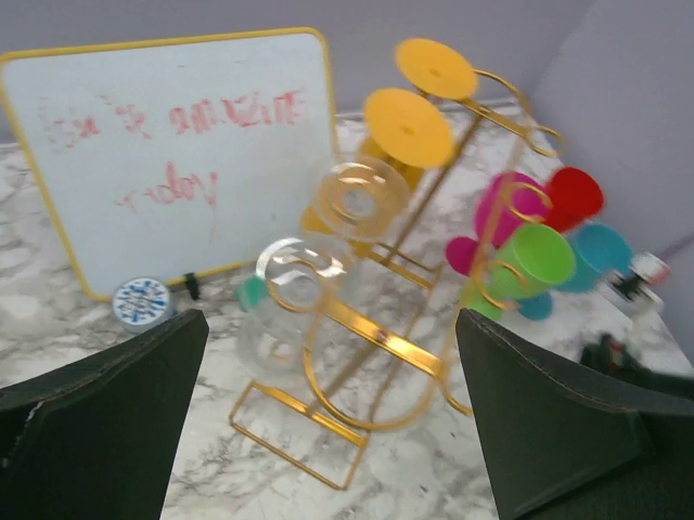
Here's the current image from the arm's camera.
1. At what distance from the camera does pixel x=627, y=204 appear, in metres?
0.794
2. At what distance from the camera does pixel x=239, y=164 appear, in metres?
0.529
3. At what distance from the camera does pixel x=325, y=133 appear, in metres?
0.560
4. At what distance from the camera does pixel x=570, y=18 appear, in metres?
0.788
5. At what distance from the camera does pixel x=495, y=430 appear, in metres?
0.112
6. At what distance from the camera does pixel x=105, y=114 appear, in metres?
0.454
